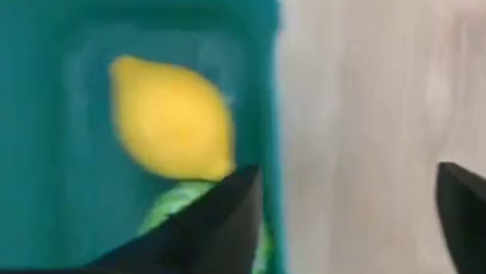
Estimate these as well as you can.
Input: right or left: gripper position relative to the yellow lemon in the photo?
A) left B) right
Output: B) right
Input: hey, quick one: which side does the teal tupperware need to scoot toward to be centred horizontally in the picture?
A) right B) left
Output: A) right
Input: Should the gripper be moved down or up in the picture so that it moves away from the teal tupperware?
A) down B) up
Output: B) up
